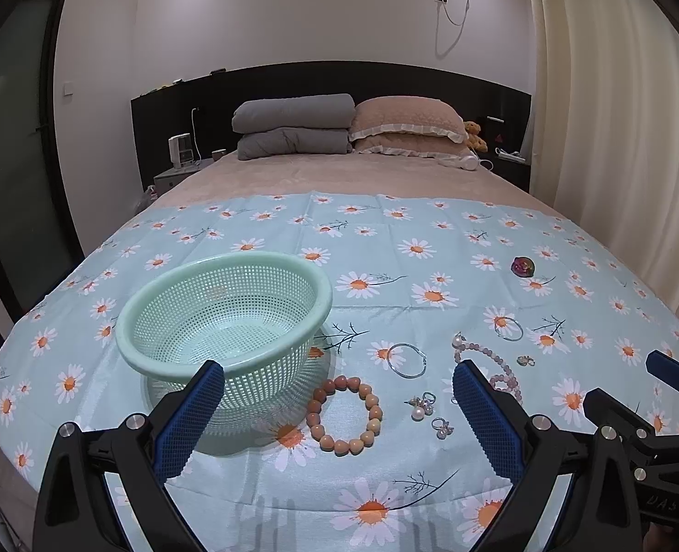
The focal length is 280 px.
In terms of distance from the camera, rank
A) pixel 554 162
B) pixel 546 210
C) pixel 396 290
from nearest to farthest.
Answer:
pixel 396 290, pixel 546 210, pixel 554 162

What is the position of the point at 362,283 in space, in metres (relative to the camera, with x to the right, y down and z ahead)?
(0.031, 0.010, 0.388)

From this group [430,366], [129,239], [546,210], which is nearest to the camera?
[430,366]

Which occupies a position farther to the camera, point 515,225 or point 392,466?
point 515,225

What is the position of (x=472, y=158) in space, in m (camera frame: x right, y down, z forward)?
(0.620, -0.548, 1.134)

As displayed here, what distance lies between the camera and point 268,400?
0.23 metres

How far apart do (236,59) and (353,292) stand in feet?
6.34

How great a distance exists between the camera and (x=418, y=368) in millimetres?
270

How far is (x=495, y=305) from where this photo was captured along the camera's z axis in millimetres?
354

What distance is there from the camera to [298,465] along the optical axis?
0.19m

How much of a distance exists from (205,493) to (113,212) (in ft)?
6.87

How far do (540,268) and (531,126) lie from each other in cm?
179.1

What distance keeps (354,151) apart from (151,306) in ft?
4.54

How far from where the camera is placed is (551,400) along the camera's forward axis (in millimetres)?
216

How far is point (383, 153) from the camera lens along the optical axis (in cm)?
139.3

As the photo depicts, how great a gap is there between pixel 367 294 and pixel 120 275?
1.452 ft

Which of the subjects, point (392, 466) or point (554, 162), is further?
point (554, 162)

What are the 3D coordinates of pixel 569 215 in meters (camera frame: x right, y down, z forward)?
(1.278, -0.344, 1.159)

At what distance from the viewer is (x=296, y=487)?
17.4 cm

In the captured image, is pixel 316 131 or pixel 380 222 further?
pixel 316 131

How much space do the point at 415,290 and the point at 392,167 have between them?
860mm

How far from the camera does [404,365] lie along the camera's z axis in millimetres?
274

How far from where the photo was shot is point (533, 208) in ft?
2.52
